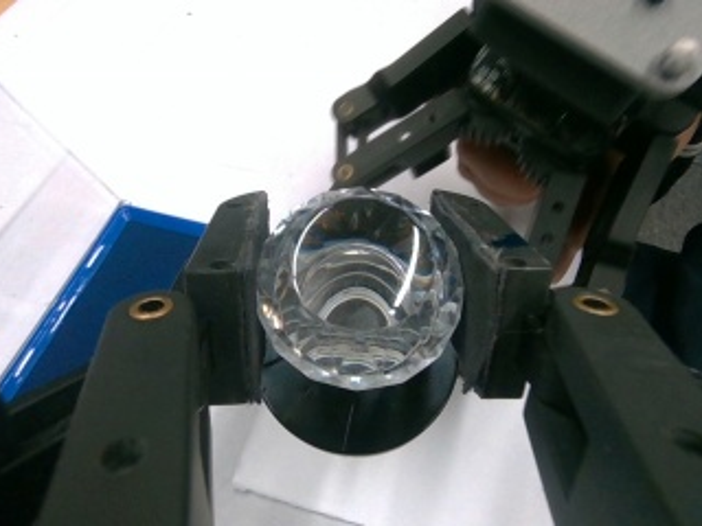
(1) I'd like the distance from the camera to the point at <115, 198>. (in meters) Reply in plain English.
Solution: The point at <115, 198> has a depth from the camera of 0.284 meters.
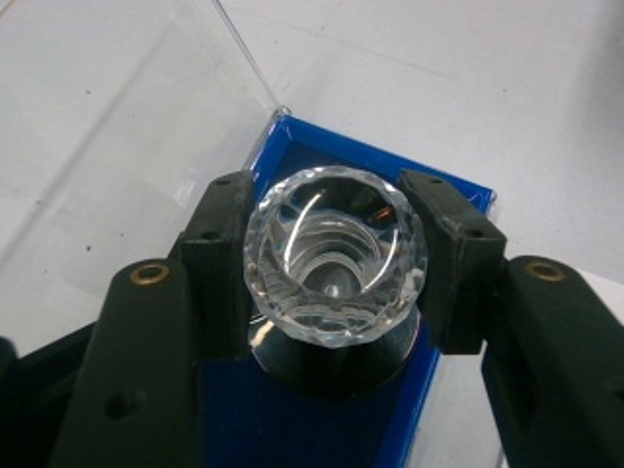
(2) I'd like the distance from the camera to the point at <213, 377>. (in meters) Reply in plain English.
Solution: The point at <213, 377> has a depth from the camera of 0.130 meters.
